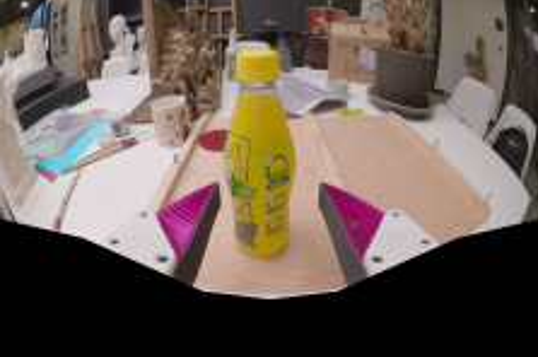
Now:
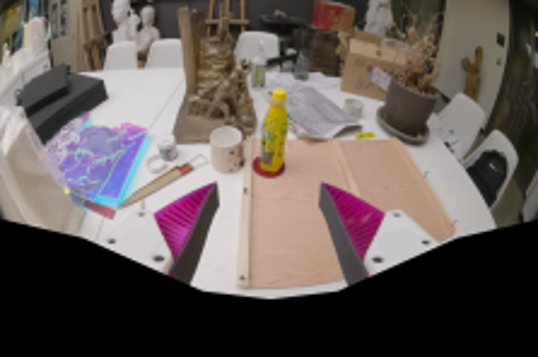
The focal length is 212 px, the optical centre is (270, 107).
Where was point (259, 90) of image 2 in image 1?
[234, 82]
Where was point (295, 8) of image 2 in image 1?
[288, 19]
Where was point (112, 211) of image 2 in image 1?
[54, 175]
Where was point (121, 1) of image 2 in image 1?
[117, 20]
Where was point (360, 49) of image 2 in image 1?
[343, 30]
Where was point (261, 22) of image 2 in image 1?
[253, 34]
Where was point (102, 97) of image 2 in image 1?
[85, 95]
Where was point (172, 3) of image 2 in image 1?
hidden
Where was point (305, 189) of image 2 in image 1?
hidden
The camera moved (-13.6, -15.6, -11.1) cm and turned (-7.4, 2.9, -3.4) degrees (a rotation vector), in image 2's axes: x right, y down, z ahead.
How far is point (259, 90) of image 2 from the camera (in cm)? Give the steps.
Same point in image 1: (234, 82)
Lens distortion: small
Corrected for the turn = (234, 82) rotated by (7.4, -2.9, 3.4) degrees = (224, 51)
Shift in y = 51 - 90 = -39 px
Pixels from centre = 51 - 107 = -56 px
Depth = (focal length * move down - pixels from centre * move ahead) / shift = (212 * (-15.6) - (-56) * (-11.1)) / (-39) = (-3307.2 - 621.6) / (-39) = -3928.8 / (-39) = 100.7 cm
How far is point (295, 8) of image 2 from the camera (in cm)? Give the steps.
Same point in image 1: (288, 19)
Lens distortion: too large to triangulate
Estimated depth ≈ 241.6 cm
